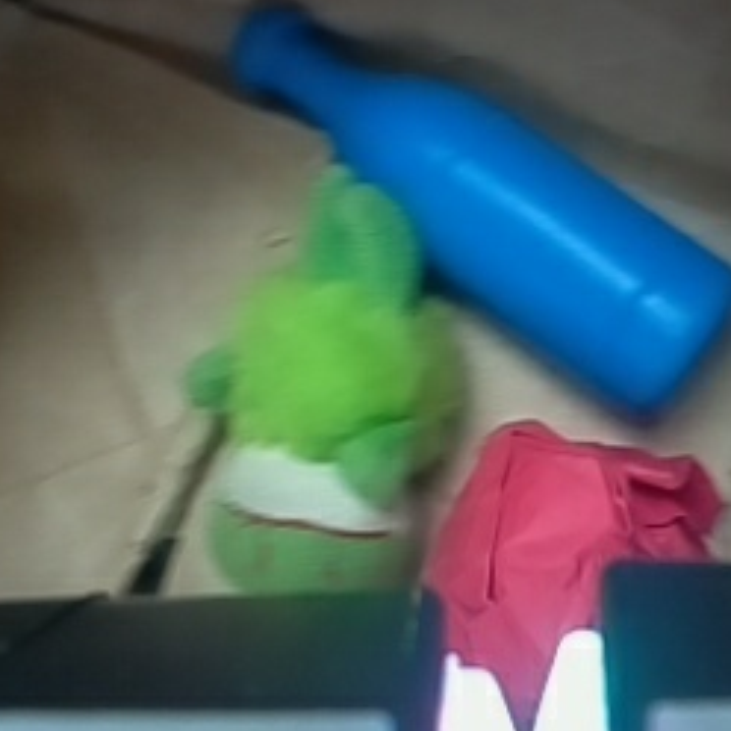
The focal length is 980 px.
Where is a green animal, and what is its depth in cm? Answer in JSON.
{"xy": [334, 384], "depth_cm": 17.2}
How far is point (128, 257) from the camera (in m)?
0.21
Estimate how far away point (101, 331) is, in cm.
20.3
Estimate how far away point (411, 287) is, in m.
0.18
